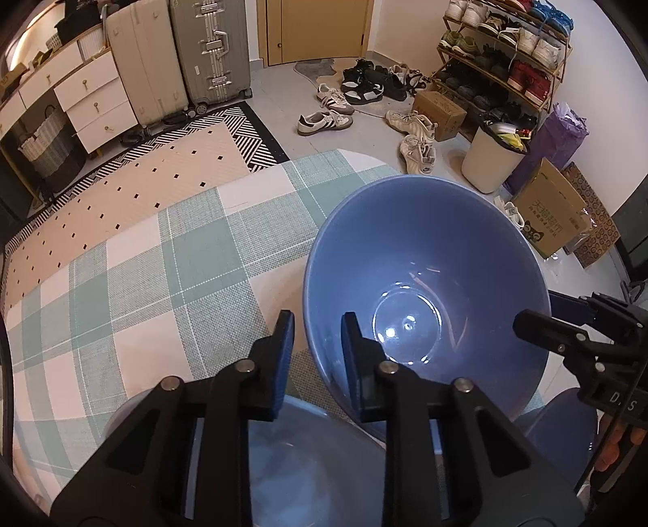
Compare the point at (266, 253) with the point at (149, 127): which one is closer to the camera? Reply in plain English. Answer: Should be the point at (266, 253).
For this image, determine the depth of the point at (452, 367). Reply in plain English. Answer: I'd say 19.5 centimeters.
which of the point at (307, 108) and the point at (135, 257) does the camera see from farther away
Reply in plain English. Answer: The more distant is the point at (307, 108).
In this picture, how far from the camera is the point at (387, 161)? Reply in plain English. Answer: Roughly 109.8 centimeters.
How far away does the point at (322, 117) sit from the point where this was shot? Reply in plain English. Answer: The camera is 122.7 centimeters from the point at (322, 117).
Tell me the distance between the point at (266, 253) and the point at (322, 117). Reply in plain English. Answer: They're about 121.4 centimeters apart.
